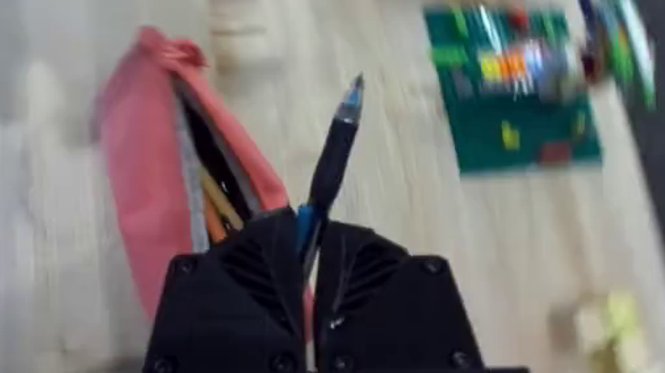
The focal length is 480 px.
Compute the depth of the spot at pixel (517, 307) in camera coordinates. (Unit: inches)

16.4 in.

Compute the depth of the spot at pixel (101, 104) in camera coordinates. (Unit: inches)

12.9 in.

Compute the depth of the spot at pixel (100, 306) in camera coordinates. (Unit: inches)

12.5 in.

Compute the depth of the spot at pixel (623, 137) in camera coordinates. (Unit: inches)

19.7 in.

